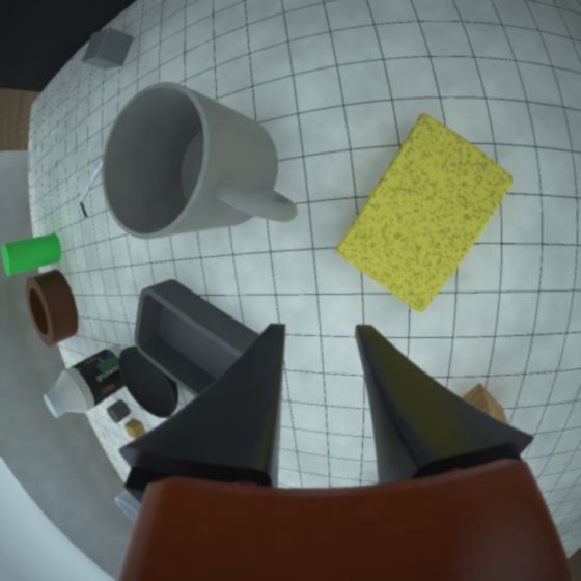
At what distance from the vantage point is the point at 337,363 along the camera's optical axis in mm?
219

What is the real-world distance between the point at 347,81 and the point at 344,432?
0.28 metres

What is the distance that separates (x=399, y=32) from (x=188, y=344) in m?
0.32

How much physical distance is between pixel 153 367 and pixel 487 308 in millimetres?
333

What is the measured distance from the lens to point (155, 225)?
0.560 feet

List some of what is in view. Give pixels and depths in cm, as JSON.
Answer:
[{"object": "tray", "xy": [184, 341], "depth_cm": 26.9}, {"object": "hex key", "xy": [86, 191], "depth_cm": 27.3}, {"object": "bowl", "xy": [147, 384], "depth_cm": 31.3}, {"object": "cube", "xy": [135, 429], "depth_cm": 34.4}, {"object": "bottle", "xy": [86, 383], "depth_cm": 25.6}, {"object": "sponge", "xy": [424, 213], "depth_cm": 14.7}]

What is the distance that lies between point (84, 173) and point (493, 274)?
429mm

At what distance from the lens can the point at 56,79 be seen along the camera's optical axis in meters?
0.26

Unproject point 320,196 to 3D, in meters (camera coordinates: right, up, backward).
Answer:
(0.020, 0.064, -0.190)

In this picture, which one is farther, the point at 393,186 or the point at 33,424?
the point at 33,424

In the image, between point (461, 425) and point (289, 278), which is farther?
point (289, 278)

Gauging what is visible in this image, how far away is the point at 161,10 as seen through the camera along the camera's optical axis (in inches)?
7.21

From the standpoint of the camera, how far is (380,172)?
0.564 ft

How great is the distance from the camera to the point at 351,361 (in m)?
0.21

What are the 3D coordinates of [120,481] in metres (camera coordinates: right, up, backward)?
(-0.605, -0.683, -0.744)

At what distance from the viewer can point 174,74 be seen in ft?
0.66

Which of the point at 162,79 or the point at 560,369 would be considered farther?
the point at 162,79

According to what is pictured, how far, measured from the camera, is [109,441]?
447 millimetres
